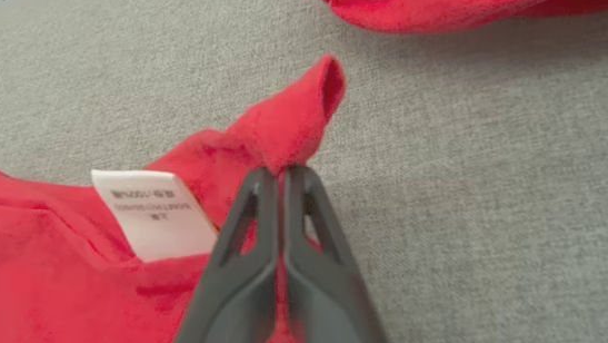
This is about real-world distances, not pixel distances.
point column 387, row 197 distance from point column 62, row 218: 99 mm
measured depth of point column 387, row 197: 148 mm
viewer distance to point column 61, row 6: 318 mm
